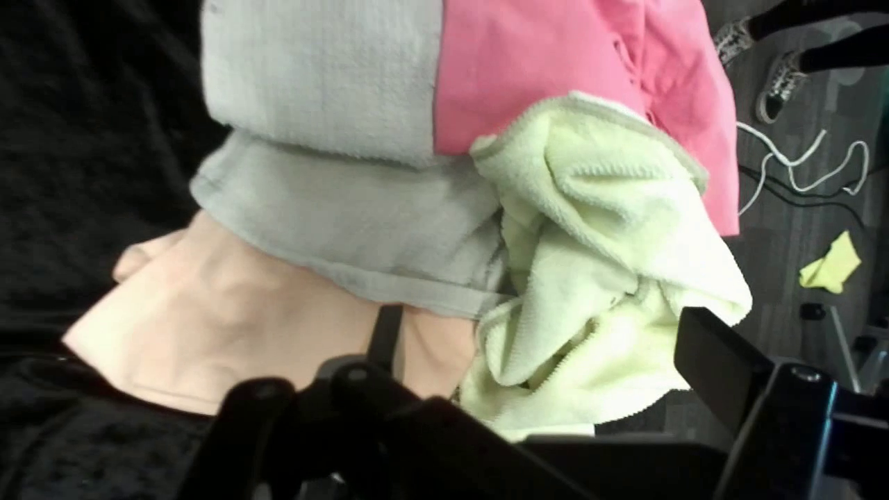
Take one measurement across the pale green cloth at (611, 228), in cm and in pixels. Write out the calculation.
Physical size ≈ 15.7 cm
Endpoints: (602, 421), (617, 104)
Size in the image = sqrt((617 - 602)^2 + (421 - 104)^2) = 317 px
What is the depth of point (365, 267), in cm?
27.2
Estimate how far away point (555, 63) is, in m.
0.256
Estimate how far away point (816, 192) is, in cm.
196.2
